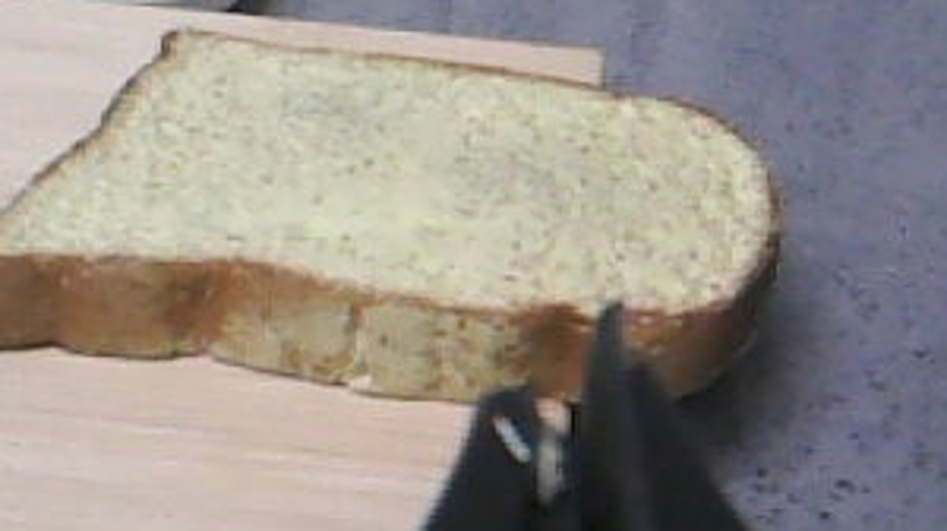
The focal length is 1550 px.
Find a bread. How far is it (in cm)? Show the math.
Pixel: (399, 225)
Edge pixels: (28, 181), (771, 270)
Span in the image = sqrt((771 - 28)^2 + (270 - 181)^2) = 748 px
Real span: about 14.0 cm
Depth = focal length * real span / span in the image = 1550 * 14.0 / 748 = 29.0 cm
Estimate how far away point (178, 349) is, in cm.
27.5
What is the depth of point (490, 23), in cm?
49.7
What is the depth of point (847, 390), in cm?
31.5
